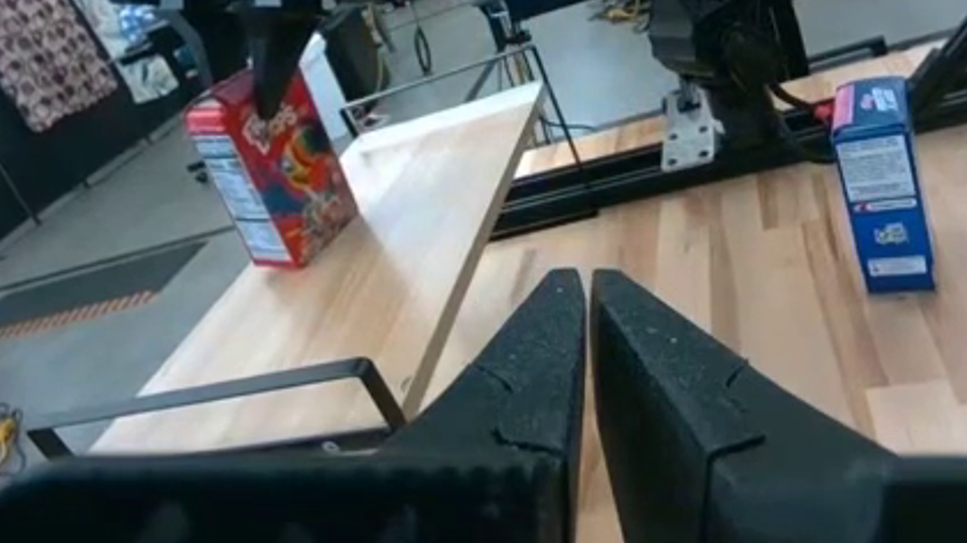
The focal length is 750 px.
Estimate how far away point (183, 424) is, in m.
0.38
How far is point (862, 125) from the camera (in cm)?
43.8
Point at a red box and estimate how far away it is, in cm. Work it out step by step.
Pixel: (272, 164)
Edges: (232, 80), (319, 252)
Span in pixels = √((319 - 232)² + (252 - 80)²) = 193 px
Physical span ≈ 12.9 cm
Depth = focal length × physical span / span in pixels = 750 × 12.9 / 193 = 50.1 cm
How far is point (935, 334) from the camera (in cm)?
44.0
